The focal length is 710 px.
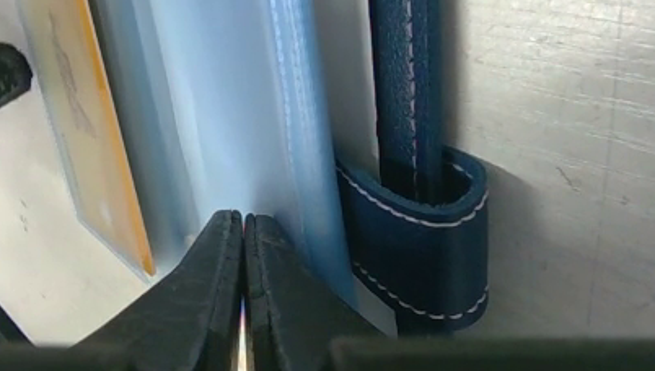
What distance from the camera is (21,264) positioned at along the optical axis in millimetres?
351

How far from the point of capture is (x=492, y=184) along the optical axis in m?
0.110

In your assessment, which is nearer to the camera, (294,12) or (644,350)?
(644,350)

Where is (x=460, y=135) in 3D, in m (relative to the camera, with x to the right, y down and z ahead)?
(0.020, -0.008, 0.110)

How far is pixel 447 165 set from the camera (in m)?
0.109

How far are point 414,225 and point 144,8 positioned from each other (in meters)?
0.075

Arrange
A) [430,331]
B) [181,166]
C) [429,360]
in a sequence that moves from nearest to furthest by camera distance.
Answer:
[429,360], [430,331], [181,166]

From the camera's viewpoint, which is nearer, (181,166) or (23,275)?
(181,166)

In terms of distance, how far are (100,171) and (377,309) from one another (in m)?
0.099

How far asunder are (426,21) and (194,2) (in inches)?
1.85

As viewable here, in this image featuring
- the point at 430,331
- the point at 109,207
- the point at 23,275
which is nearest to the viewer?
the point at 430,331

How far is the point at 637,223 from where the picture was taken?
9.5 centimetres

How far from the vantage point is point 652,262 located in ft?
0.314

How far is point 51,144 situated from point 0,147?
0.067m

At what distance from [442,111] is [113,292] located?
0.189m

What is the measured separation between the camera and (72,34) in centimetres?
16.6

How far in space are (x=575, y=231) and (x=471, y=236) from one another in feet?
0.046

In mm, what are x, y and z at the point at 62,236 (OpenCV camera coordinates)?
(-109, 21, 282)

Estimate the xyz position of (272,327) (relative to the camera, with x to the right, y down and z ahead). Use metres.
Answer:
(-0.007, 0.017, 0.087)

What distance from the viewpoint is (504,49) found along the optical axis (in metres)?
0.098

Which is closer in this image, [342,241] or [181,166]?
[342,241]

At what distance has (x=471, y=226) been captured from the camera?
0.342 ft

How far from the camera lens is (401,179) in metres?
0.111
